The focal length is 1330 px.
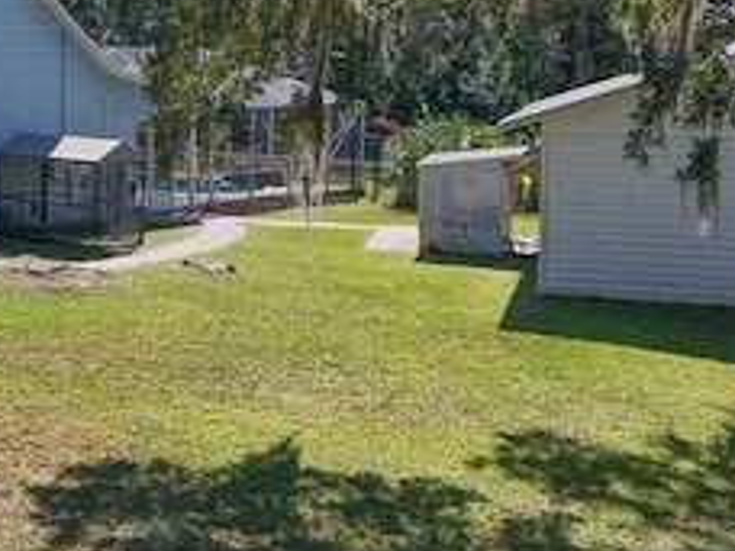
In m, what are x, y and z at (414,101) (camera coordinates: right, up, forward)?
(1.46, 5.56, 43.09)

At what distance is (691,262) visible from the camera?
58.4 feet

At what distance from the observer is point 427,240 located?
73.1 ft

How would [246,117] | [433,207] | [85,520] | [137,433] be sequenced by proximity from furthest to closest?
[246,117], [433,207], [137,433], [85,520]

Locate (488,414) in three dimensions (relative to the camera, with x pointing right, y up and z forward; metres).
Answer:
(0.93, -1.09, 11.33)

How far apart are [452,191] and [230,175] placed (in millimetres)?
11800

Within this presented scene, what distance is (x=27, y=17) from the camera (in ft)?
71.7

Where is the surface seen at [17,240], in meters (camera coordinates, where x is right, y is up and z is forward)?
(-5.64, 0.53, 21.11)

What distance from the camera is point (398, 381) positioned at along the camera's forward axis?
40.3 ft

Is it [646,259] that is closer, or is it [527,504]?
[527,504]

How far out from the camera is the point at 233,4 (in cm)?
1080

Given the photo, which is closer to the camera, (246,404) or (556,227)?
(246,404)

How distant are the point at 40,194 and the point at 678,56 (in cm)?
1391

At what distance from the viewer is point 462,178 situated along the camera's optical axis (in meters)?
21.9

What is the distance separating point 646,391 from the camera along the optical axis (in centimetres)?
1264

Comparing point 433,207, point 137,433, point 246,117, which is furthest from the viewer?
point 246,117

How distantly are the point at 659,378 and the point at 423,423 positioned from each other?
10.7ft

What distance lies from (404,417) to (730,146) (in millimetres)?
7770

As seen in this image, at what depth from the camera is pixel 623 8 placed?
14396 mm

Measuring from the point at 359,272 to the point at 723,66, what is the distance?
8.87m

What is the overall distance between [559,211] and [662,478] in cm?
825

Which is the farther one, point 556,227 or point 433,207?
point 433,207

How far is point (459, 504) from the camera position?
8871 mm
